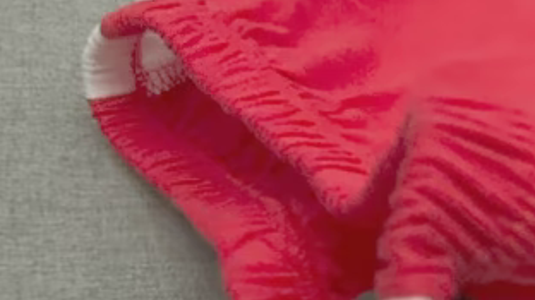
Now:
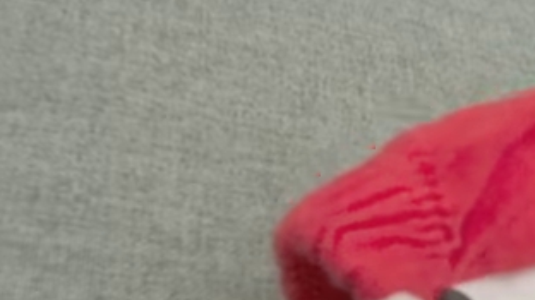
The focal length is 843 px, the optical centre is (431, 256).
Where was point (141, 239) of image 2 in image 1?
out of view
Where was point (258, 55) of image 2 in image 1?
out of view
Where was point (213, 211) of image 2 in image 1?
out of view
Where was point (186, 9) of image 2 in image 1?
out of view
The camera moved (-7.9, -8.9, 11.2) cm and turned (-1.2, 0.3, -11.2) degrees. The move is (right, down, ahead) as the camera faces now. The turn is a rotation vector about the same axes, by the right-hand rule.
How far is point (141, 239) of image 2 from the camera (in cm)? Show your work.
In image 1: out of view, so can't triangulate
Depth by eye ≈ 12.0 cm
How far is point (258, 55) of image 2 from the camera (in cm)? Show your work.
In image 1: out of view, so can't triangulate
Depth by eye ≈ 15.6 cm
